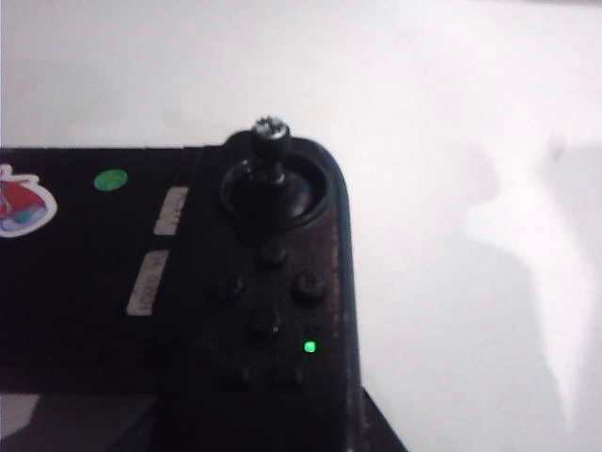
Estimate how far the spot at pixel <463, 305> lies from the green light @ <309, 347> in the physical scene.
about 6.9 centimeters
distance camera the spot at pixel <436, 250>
about 14.3 centimeters
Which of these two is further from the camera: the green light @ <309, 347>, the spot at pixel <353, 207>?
the spot at pixel <353, 207>
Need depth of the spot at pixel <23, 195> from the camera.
about 12.6 centimeters
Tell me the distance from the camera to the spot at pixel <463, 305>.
about 13.2 centimeters
